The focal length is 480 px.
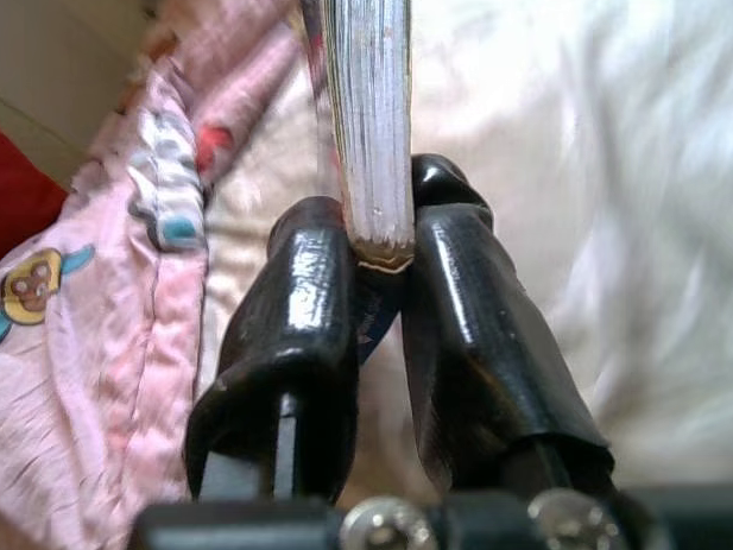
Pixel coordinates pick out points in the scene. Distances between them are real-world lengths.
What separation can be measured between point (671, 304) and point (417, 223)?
0.171 m

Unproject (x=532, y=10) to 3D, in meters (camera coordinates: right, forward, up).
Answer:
(0.121, 0.345, 0.194)

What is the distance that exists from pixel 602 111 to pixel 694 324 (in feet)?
0.439

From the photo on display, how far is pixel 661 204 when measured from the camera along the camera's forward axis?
220 millimetres

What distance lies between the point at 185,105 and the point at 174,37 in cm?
39.4

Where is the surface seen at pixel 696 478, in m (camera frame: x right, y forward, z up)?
(0.118, 0.170, -0.072)

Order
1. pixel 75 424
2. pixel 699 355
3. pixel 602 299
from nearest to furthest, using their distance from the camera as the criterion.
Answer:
pixel 699 355
pixel 602 299
pixel 75 424

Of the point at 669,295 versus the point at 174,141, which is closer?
the point at 669,295

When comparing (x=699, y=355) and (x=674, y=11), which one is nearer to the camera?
(x=699, y=355)

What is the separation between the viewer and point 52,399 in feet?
1.222

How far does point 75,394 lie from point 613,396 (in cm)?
37.1

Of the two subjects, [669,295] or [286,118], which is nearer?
[669,295]

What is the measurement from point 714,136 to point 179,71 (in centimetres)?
57.6

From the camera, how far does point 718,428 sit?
0.172m

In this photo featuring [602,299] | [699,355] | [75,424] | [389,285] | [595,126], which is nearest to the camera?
[389,285]

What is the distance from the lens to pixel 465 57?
36.2cm

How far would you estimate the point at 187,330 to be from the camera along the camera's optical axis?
0.369 metres

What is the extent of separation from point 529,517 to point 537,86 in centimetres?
30.2

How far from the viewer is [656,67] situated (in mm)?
259

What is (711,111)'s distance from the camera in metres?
0.228

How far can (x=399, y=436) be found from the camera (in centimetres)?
23.3

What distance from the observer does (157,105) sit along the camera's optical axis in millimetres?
543

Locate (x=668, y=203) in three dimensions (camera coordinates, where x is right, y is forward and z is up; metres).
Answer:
(0.138, 0.218, 0.033)
